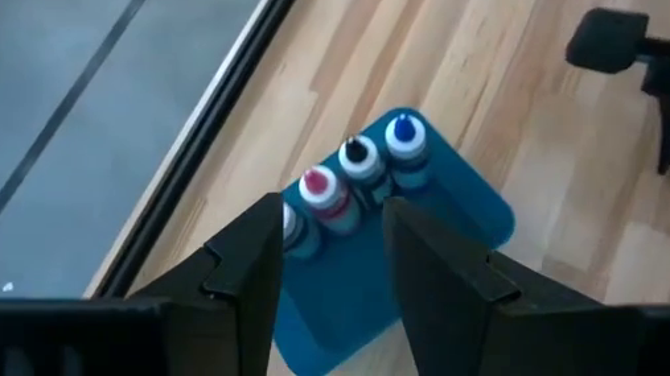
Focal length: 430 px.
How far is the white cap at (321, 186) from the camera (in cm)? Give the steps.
Real span: about 2.8 cm
Edge pixels: (304, 198), (336, 177)
Apparent span = sqrt((336 - 304)^2 + (198 - 177)^2) = 38 px
Distance from the camera = focal length * real span / apparent span = 430 * 2.8 / 38 = 31.7 cm
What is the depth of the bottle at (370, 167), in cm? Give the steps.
Real span: about 2.7 cm
Edge pixels: (352, 180), (382, 160)
Apparent span = sqrt((382 - 352)^2 + (180 - 160)^2) = 36 px
Distance from the camera = focal length * real span / apparent span = 430 * 2.7 / 36 = 32.2 cm
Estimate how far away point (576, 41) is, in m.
0.311
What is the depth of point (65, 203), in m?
1.612
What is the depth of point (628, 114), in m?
0.363
